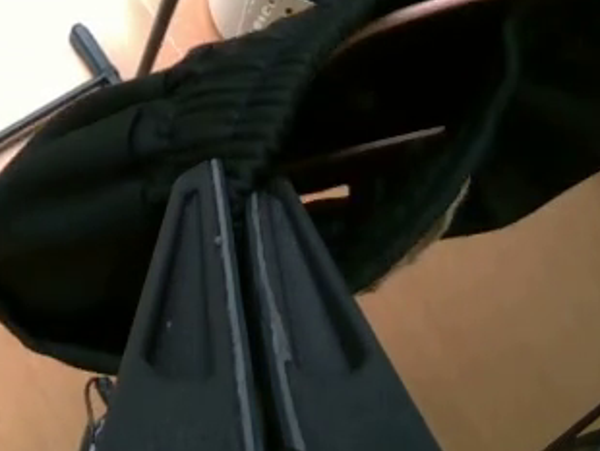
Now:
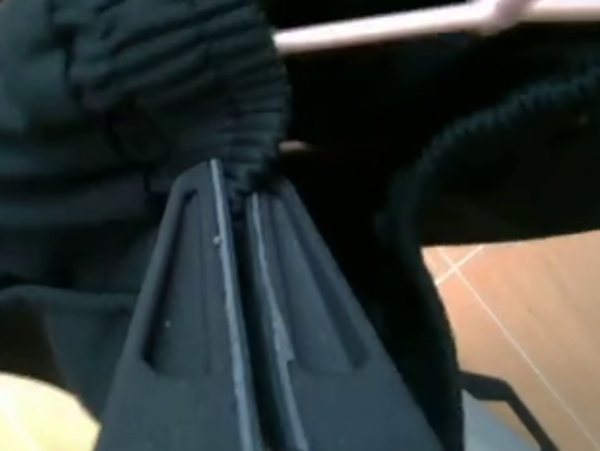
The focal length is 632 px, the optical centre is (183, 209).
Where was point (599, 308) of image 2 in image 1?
[456, 332]
